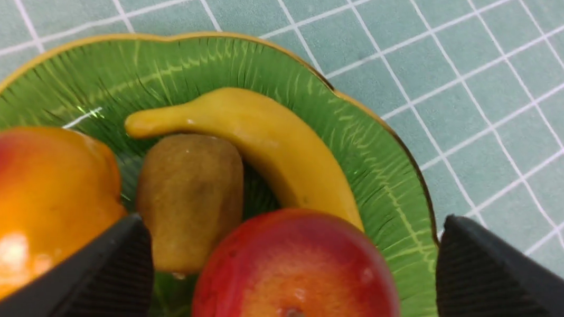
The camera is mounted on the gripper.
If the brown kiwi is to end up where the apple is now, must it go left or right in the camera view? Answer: right
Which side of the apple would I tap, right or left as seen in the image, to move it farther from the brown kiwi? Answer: left
